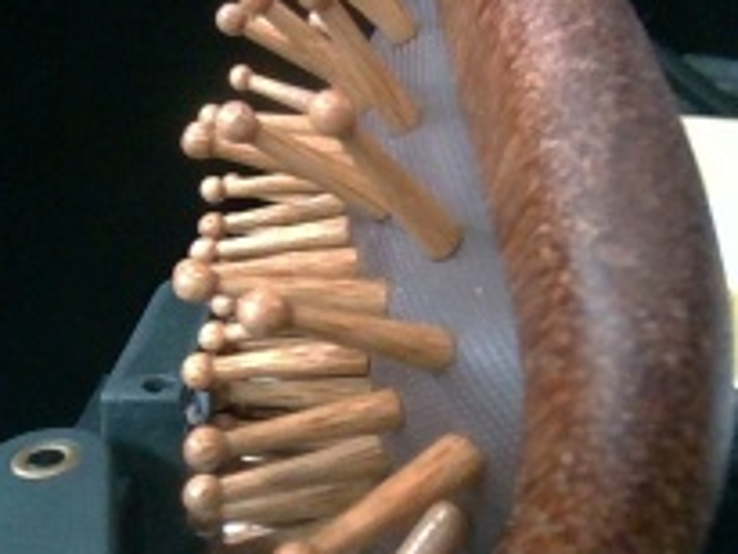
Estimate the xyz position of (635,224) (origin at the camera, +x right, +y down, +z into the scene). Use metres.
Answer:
(0.019, -0.004, 0.058)

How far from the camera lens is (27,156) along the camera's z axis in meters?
1.043

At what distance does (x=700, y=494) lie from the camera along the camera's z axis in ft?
0.190

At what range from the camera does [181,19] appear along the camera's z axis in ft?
3.688

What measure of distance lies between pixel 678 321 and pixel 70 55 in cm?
111.6

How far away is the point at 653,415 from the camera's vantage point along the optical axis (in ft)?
0.184

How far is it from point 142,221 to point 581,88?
3.815 feet

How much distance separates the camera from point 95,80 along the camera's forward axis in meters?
1.072

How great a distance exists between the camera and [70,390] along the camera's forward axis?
45.58 inches

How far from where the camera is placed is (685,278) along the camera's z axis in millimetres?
57

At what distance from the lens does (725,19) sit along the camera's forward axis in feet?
4.736

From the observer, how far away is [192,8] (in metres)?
1.130

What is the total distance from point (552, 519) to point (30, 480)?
48 mm

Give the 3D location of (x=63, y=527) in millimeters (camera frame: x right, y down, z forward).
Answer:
(-27, 22, 66)

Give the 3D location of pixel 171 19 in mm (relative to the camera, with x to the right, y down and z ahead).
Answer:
(-287, -372, 1114)
